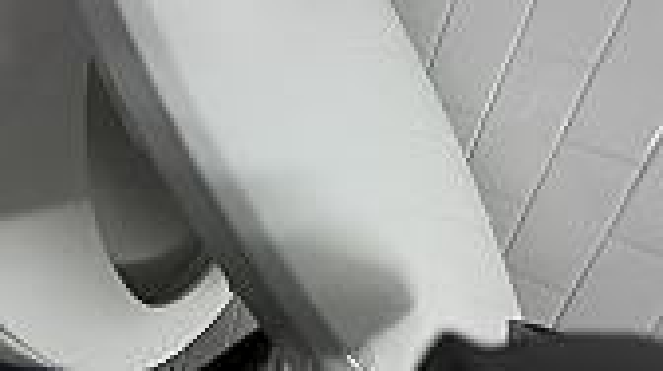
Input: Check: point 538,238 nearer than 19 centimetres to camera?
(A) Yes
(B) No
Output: B
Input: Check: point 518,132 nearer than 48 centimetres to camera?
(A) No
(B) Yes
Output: B
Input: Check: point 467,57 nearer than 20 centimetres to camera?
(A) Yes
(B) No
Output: B
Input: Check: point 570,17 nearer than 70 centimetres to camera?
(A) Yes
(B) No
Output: A
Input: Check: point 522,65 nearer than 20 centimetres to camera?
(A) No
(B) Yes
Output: A
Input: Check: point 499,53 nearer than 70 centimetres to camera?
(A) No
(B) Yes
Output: B
